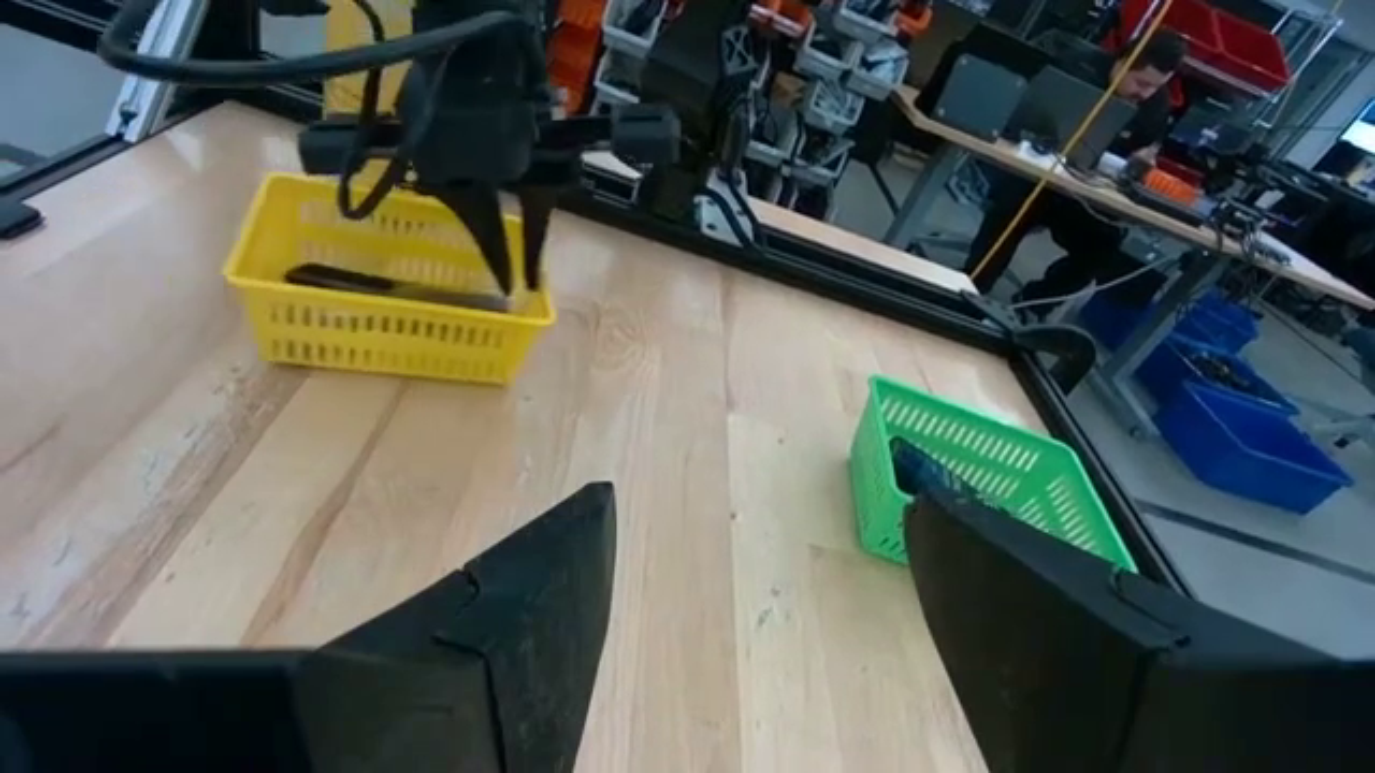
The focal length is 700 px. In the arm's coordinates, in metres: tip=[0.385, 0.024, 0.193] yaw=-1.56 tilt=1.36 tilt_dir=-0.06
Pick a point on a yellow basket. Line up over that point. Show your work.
Yellow basket: at (327, 329)
Spot straight below the gripper: below the image
Offset right in the image ≈ -0.154 m
Offset up in the image ≈ 0.222 m
Image right, in the arm's axes = (cos(yaw), sin(yaw)) = (cos(-1.56), sin(-1.56)) = (0.011, -1.000)
Image up, in the arm's axes = (-sin(yaw), cos(yaw)) = (1.000, 0.011)
Move = offset right × image right + offset up × image up = -0.154 × (0.011, -1.000) + 0.222 × (1.000, 0.011) = (0.220, 0.156) m
Target = tip + move = (0.385, 0.024) + (0.220, 0.156) = (0.605, 0.180) m
Length of the move = √(0.220² + 0.156²) = 0.270 m
Lined up before moving (within 0.02 m)? 0.270 ≥ 0.02, so no
